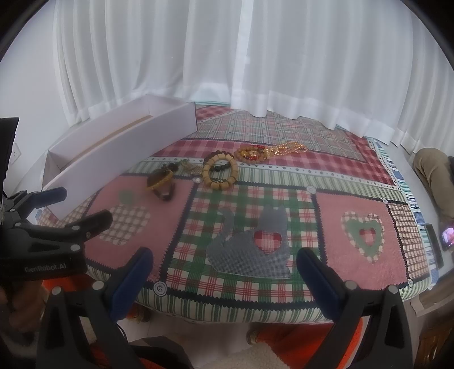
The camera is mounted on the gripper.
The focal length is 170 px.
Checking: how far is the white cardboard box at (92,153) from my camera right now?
Somewhere near 29.4 cm.
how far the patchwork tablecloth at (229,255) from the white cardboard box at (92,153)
Best guess: 35.1 cm.
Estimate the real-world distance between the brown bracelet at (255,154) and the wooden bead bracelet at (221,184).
Around 13.9 cm, point to point.
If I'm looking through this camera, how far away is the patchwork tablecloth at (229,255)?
Roughly 25.0 cm.
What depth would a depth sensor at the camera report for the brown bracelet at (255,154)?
The camera is 41.6 cm from the brown bracelet at (255,154).
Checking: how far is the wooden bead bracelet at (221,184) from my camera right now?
Roughly 33.8 cm.
